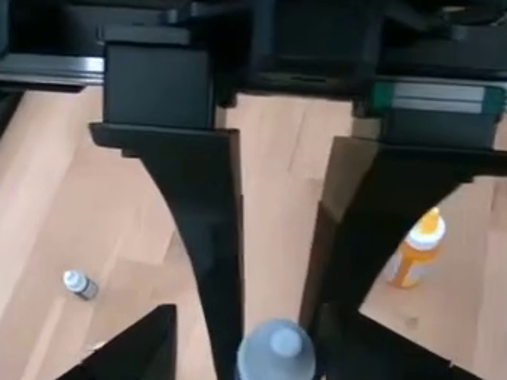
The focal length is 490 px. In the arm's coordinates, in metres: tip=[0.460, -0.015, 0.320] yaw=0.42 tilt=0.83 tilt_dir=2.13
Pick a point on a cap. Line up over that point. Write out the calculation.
Cap: at (273, 361)
Where the gripper would land: (254, 326)
Offset right in the picture: about 0.004 m
Offset up in the picture: about -0.007 m
Picture right, in the arm's axes = (cos(yaw), sin(yaw)) = (cos(0.42), sin(0.42)) = (0.913, 0.408)
Picture up, in the arm's axes = (-sin(yaw), cos(yaw)) = (-0.408, 0.913)
Move = offset right * picture right + offset up * picture up = 0.004 * (0.913, 0.408) + (-0.007) * (-0.408, 0.913) = (0.007, -0.005) m
Goal = tip + move = (0.460, -0.015) + (0.007, -0.005) = (0.467, -0.020) m
Distance to move = sqrt(0.007^2 + (-0.005)^2) = 0.009 m
Already lined up (within 0.02 m)? 0.009 < 0.02, so yes
